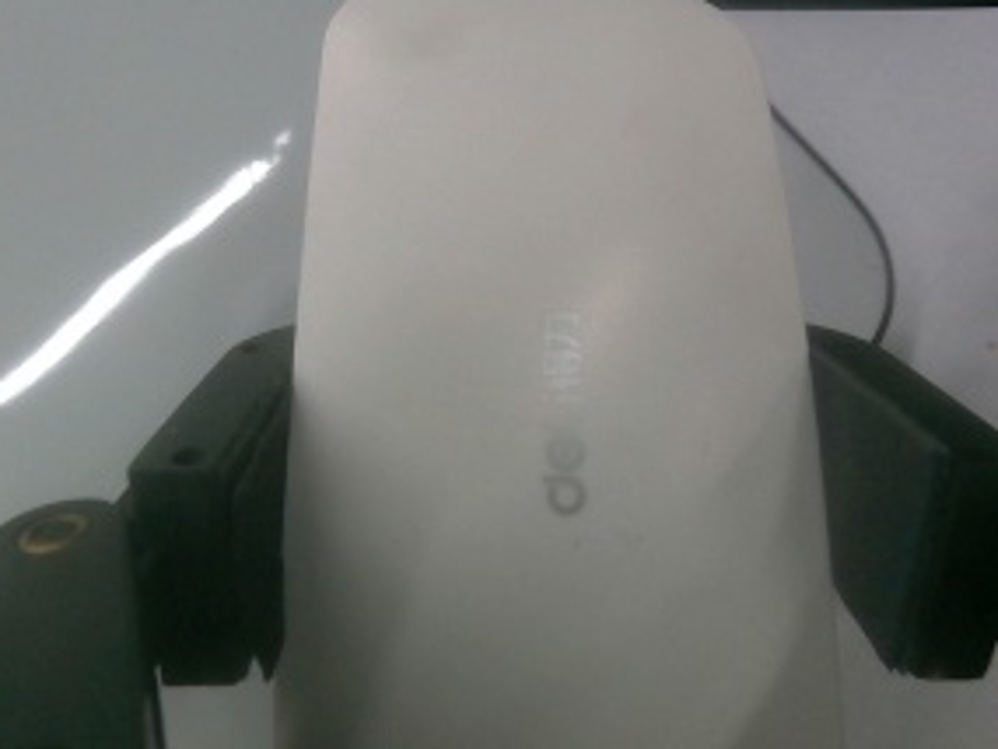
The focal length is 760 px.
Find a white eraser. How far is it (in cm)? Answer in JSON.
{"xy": [551, 540], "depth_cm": 7.6}
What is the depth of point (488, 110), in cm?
9.2
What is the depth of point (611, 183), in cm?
8.9
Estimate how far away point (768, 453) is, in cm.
8.1
